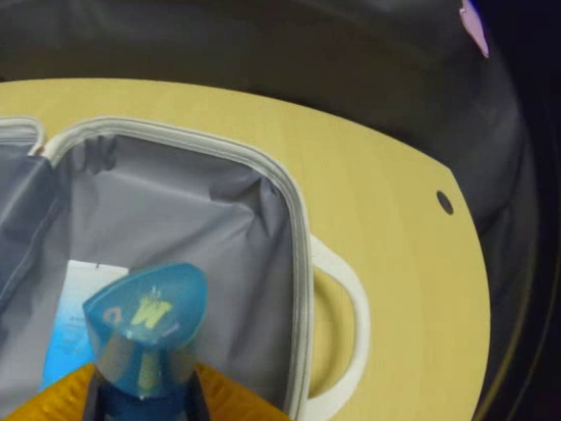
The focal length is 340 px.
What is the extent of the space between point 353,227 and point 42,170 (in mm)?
330

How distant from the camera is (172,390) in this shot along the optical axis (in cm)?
9.1

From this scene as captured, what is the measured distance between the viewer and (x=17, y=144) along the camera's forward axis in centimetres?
24.4

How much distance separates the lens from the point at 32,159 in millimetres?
220

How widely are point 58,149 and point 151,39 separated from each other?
0.393 meters

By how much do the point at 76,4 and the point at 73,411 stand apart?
0.651 metres

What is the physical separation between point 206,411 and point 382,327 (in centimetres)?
26.2

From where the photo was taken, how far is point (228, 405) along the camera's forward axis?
9.4cm

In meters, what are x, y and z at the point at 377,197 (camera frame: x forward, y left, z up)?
(0.443, -0.134, 0.023)

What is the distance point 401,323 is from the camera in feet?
1.048

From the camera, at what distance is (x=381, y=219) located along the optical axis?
1.358ft

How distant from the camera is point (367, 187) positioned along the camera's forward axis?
0.453m

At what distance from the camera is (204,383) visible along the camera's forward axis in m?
0.108

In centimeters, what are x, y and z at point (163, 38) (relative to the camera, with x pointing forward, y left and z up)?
(51.0, 17.0, 36.0)

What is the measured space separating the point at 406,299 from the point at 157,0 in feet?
1.973

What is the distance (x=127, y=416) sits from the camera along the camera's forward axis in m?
0.089

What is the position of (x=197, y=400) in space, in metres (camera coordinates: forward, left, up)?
(0.095, 0.022, -0.072)

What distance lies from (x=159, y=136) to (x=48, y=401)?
265 mm
